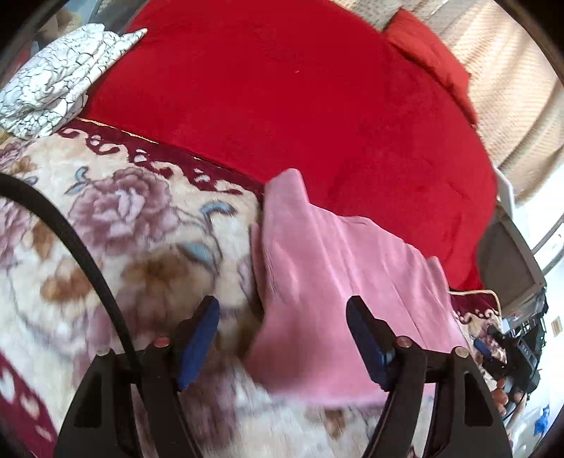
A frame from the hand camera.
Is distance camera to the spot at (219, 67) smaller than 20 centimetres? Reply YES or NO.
NO
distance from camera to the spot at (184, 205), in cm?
The camera sees the spot at (184, 205) at a depth of 23.9 centimetres.
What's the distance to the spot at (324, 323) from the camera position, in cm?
Measured from the camera, the spot at (324, 323) is 16.3 centimetres away.
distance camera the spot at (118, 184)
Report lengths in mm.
Along the camera's viewing axis, the spot at (118, 184) is 204 millimetres out.
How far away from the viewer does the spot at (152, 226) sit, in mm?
Looking through the camera, the spot at (152, 226) is about 200 millimetres away.
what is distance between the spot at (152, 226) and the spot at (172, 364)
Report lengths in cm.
Measured in 3D, the distance from the spot at (152, 226) to the spot at (172, 364) is 18.0 centimetres.
